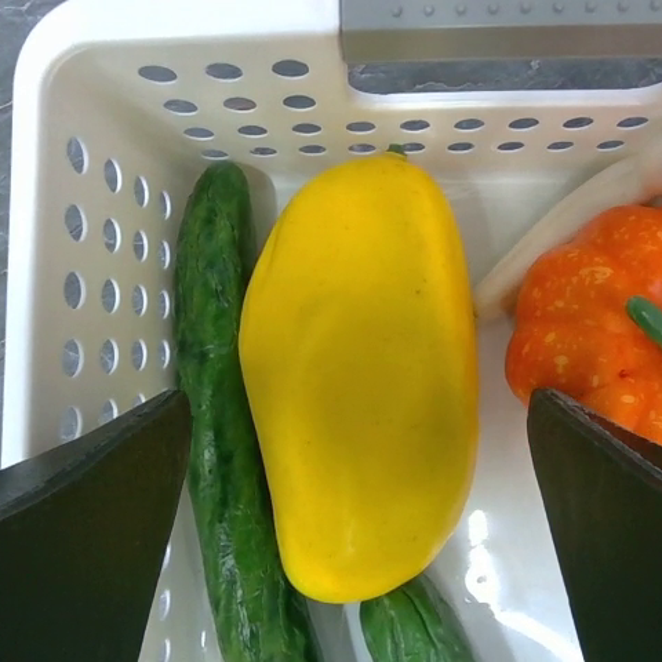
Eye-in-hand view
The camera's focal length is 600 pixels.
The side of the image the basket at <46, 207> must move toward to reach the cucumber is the right.
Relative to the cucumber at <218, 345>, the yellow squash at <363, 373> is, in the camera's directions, 4.1 centimeters right, 0.6 centimeters down and 2.3 centimeters back.
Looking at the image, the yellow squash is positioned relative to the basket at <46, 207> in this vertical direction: down.
